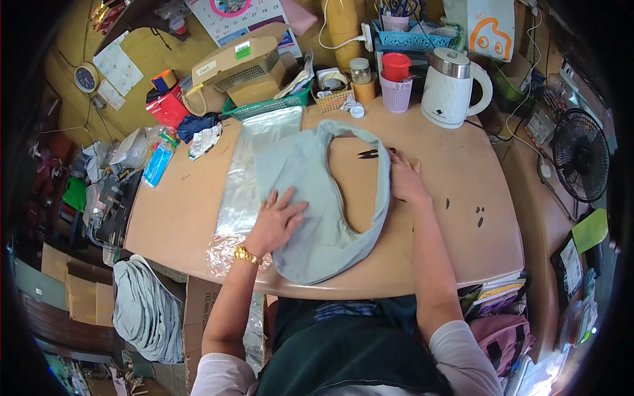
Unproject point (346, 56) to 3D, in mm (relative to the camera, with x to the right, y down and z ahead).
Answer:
(108, -481, 541)

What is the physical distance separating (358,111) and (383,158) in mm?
247

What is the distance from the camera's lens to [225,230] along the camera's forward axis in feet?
1.653

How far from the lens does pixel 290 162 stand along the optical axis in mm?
497

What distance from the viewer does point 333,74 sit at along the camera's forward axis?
0.544 metres

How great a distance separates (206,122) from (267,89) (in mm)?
312

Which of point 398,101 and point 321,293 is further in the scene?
point 398,101

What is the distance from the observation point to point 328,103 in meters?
0.575

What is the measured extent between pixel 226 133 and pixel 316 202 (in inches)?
19.12

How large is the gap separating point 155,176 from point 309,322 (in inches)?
34.25

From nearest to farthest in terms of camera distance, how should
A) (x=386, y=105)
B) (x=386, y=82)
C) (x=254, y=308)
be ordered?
(x=386, y=82)
(x=386, y=105)
(x=254, y=308)

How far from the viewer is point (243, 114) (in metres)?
0.668

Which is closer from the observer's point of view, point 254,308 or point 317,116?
point 317,116

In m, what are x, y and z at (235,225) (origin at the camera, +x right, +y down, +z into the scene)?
(-0.206, 0.064, 0.507)

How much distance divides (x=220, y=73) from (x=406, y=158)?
58.1 centimetres

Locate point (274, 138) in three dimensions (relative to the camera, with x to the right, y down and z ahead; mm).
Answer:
(-123, -194, 601)

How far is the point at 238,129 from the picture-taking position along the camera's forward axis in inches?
27.05

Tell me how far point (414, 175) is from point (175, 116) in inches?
39.61

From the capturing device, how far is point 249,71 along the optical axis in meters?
0.506

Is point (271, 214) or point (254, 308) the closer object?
point (271, 214)

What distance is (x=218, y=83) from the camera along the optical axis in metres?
0.545

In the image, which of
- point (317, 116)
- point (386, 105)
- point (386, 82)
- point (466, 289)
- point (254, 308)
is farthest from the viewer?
point (254, 308)

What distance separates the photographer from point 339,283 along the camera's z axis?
39.1 centimetres
